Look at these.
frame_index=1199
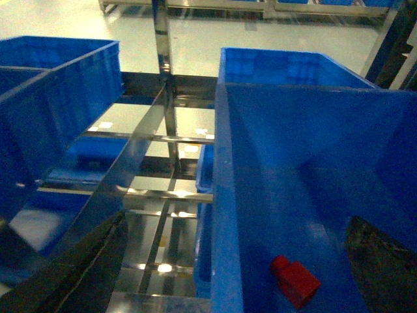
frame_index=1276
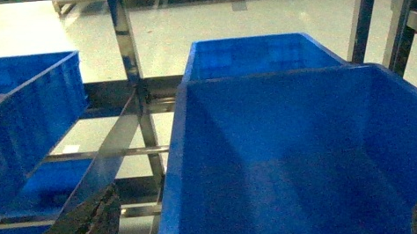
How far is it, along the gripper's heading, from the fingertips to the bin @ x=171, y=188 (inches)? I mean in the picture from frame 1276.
7.2 inches.
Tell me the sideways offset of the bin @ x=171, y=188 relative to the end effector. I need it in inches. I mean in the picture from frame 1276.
Left 2.8 inches.
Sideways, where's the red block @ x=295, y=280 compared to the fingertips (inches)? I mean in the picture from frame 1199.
Right 3.5 inches.
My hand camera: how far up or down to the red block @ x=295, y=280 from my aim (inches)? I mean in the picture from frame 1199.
Down 7.9 inches.
